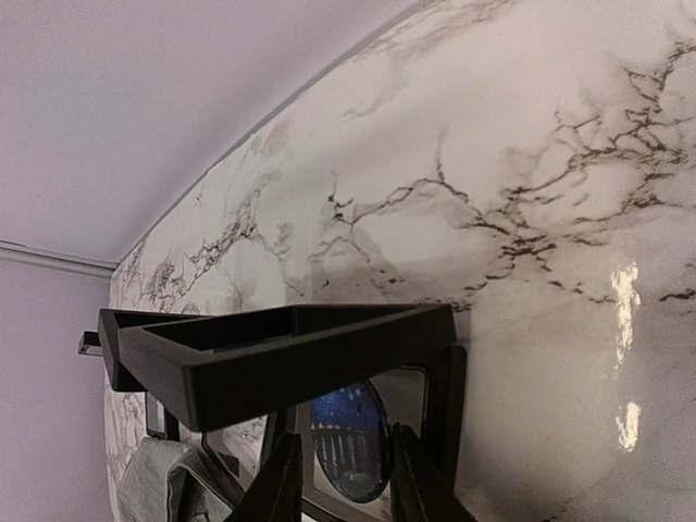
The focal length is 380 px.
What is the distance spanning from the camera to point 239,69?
0.669 feet

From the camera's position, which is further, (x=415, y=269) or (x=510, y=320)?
(x=415, y=269)

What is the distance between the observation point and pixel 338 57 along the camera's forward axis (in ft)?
0.575

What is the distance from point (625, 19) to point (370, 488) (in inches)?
5.99

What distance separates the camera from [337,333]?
65mm

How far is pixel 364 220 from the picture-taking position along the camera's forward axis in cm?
13.7

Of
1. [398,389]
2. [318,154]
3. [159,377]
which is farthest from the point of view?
[318,154]

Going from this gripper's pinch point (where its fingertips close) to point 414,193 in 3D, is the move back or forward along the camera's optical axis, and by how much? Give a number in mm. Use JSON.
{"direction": "forward", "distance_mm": 27}

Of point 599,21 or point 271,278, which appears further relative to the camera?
point 271,278

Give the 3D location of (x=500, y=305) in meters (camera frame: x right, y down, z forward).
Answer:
(0.042, 0.012, 0.092)

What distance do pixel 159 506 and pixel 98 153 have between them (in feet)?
0.993

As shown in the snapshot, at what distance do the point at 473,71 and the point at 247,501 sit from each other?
13.6cm

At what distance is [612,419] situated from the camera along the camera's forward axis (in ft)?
0.209

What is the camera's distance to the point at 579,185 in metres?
0.080

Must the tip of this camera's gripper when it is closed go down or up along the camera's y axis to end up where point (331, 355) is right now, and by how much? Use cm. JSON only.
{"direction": "up", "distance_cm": 3.5}

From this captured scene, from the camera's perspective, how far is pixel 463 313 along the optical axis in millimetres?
100

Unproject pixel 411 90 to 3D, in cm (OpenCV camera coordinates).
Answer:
(2.7, -6.3, 13.0)

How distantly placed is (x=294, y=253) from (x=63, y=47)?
197 mm

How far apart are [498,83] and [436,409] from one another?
0.320ft

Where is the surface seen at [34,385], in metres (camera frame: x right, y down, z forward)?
(-0.595, 0.248, 0.535)

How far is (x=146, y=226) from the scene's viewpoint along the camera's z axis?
18.03 inches

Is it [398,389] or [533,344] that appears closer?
[533,344]

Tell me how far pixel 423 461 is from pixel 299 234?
11.3 cm

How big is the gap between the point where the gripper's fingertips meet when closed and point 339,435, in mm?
8

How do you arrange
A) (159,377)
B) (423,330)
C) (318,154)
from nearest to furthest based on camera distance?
(159,377) → (423,330) → (318,154)

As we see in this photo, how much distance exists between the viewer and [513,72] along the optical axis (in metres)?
0.098

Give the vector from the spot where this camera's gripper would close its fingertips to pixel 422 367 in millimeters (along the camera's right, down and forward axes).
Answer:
(21, -23, 1)
